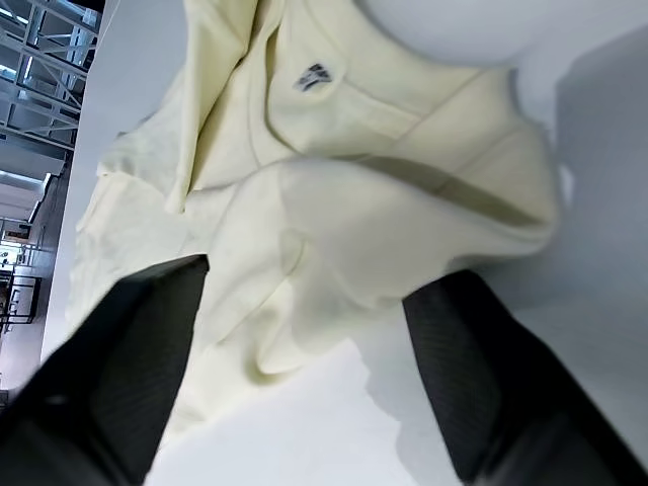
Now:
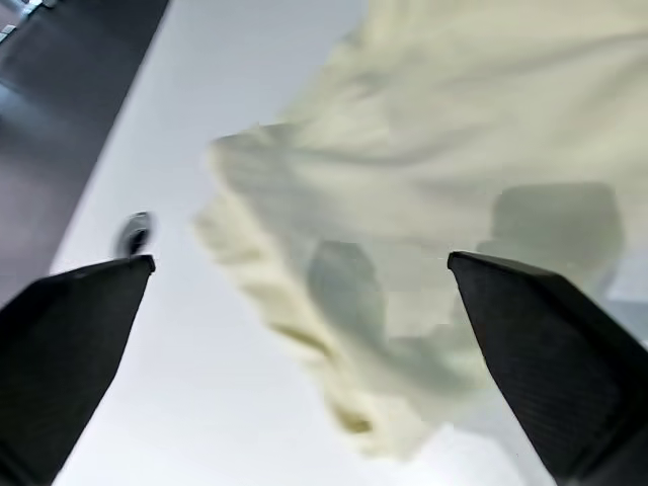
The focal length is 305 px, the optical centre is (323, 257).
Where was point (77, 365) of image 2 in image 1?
on the gripper
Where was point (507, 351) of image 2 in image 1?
on the gripper
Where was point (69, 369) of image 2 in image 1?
on the gripper
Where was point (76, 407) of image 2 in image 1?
on the gripper
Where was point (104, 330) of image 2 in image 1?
on the gripper
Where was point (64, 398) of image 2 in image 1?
on the gripper
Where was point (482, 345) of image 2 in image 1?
on the gripper
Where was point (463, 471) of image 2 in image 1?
out of view
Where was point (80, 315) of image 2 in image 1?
on the gripper
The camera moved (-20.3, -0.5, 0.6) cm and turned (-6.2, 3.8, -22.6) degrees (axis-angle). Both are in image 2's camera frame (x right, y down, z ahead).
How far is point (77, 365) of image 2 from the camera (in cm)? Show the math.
In image 1: it moves with the camera, so can't triangulate
Estimated depth ≈ 6.7 cm
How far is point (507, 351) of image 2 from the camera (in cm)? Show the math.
In image 1: it moves with the camera, so can't triangulate
Estimated depth ≈ 7.3 cm
